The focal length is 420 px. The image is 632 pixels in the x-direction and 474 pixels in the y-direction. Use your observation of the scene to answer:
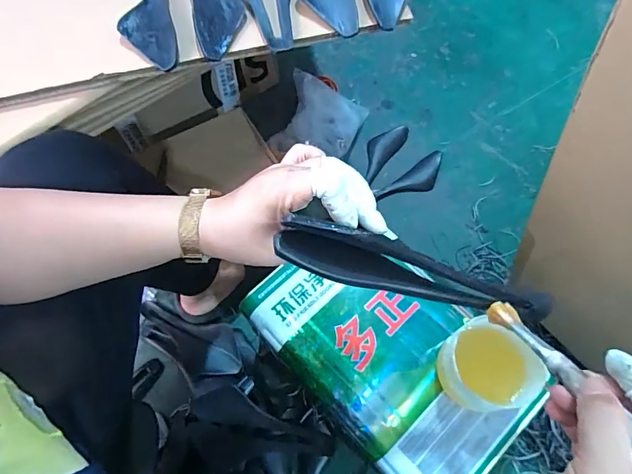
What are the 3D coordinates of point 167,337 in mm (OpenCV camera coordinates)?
(-274, 186, 779)

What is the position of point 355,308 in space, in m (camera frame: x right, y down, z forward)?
(0.052, 0.094, 0.554)

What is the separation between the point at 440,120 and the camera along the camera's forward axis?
3.104ft

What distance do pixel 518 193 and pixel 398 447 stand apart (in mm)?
600

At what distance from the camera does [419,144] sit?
0.923 metres

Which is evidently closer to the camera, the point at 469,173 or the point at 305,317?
the point at 305,317

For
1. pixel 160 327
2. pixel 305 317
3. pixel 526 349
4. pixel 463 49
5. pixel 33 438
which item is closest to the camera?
pixel 33 438

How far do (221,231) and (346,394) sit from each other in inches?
12.12

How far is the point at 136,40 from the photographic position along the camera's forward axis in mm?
482

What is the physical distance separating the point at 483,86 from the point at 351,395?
0.797 m

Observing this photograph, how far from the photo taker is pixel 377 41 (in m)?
1.044

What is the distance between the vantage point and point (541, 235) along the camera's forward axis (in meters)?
0.626

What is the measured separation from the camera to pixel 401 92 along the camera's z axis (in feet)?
3.225

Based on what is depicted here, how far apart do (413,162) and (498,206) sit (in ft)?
0.635

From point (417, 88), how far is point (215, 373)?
2.485 feet

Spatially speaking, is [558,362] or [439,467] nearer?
[558,362]

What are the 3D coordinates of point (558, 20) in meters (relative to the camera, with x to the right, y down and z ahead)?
(0.590, -0.528, 1.027)

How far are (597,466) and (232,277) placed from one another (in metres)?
0.562

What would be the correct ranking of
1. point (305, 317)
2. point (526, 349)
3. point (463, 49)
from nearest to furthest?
point (526, 349), point (305, 317), point (463, 49)

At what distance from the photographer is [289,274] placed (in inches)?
22.56

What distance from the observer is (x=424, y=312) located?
22.09 inches

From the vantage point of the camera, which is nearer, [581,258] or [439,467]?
[439,467]

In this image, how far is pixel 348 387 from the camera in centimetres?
52.2
